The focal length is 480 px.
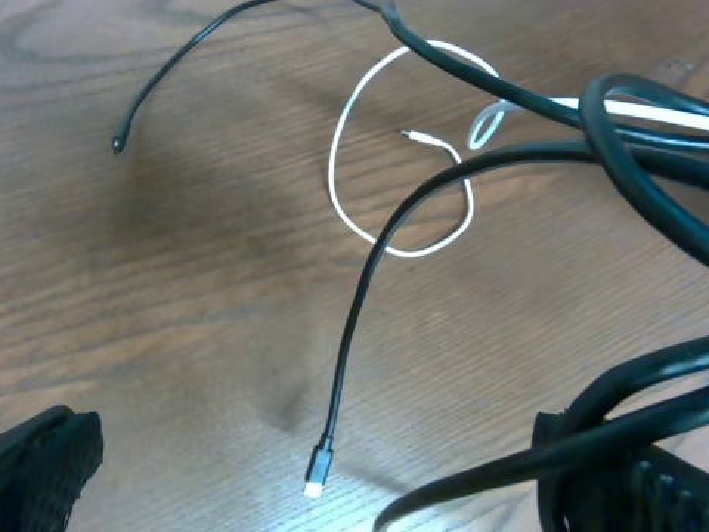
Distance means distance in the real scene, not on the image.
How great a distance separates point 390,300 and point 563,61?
27.4cm

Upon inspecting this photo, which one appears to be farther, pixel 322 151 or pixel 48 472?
pixel 322 151

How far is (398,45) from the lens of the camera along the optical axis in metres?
0.396

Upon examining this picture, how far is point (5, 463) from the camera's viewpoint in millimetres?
67

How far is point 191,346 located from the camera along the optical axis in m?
0.295

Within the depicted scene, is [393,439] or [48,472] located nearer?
[48,472]

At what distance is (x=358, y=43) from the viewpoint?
38.8 centimetres

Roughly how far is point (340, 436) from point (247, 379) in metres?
0.069

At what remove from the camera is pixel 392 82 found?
1.262 ft

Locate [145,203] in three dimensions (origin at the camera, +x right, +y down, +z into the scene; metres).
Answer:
(-0.141, -0.042, 0.313)

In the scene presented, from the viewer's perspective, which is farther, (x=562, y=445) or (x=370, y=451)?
(x=370, y=451)

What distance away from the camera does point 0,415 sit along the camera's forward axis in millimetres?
260

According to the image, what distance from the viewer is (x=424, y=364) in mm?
326

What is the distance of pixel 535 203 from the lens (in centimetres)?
38.2

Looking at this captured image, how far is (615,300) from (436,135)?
0.602 ft

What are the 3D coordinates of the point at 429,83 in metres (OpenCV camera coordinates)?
(0.059, -0.147, 0.392)

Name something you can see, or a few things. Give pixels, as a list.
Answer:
- black cable (349, 339)
- white cable (336, 139)
